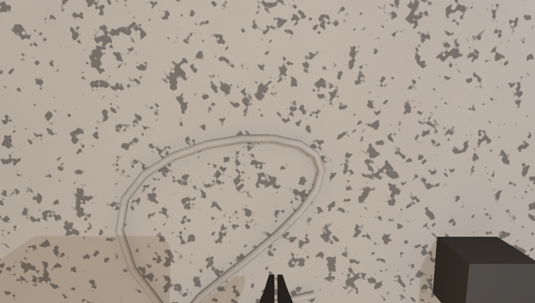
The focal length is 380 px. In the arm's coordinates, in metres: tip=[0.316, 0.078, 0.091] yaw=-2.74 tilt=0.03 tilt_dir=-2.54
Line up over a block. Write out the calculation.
Block: pixel (482, 271)
Spot straight below the gripper: (273, 236)
Error right in the picture ≈ 0.090 m
Error up in the picture ≈ -0.006 m
Picture right, in the arm's axes = (cos(yaw), sin(yaw)) = (cos(-2.74), sin(-2.74)) = (-0.920, -0.391)
Picture up, in the arm's axes = (-sin(yaw), cos(yaw)) = (0.391, -0.920)
Move = error right × picture right + error up × picture up = 0.090 × (-0.920, -0.391) + (-0.006) × (0.391, -0.920) = (-0.085, -0.030) m
Target = tip + move = (0.316, 0.078) + (-0.085, -0.030) = (0.231, 0.048) m
Distance to move = √((-0.085)² + (-0.030)²) = 0.090 m
Lined up before moving (within 0.02 m)? 0.090 ≥ 0.02, so no
